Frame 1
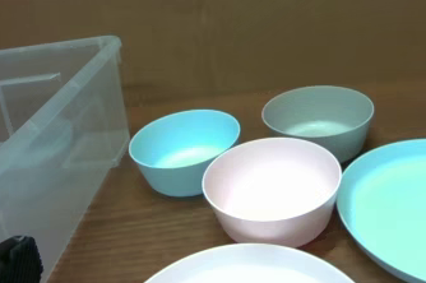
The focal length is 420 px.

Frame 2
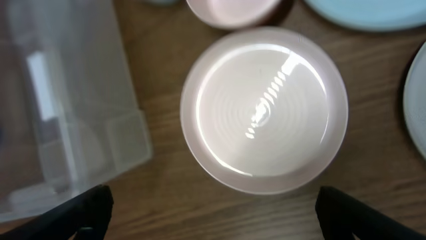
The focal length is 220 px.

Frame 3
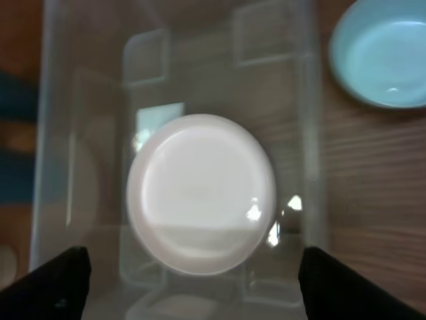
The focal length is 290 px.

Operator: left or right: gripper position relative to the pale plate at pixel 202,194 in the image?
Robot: left
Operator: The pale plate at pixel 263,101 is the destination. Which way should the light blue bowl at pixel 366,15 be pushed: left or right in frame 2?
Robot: left
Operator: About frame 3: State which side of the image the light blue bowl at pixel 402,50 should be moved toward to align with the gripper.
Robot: left
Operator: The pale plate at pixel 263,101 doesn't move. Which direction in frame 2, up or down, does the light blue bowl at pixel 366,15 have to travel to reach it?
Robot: down
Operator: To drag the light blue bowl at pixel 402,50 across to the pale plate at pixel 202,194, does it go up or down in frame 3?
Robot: down
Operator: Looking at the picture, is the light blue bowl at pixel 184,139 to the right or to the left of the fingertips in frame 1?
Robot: left
